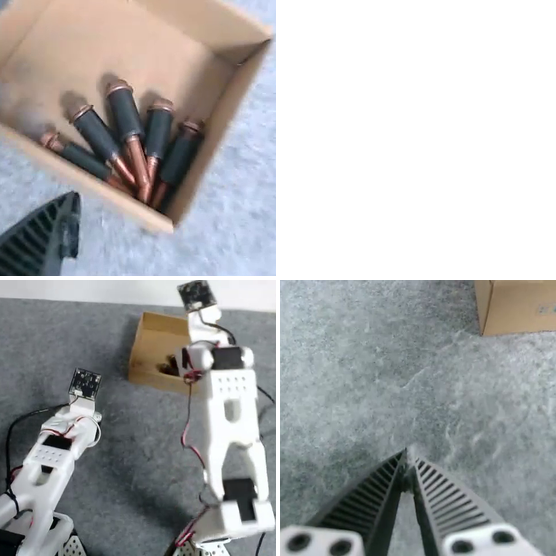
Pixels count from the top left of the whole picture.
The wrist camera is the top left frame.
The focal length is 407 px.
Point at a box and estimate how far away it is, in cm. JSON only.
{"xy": [112, 28], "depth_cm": 29.9}
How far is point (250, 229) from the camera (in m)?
0.280
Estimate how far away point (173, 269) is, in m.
0.266
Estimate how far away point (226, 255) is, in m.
0.273
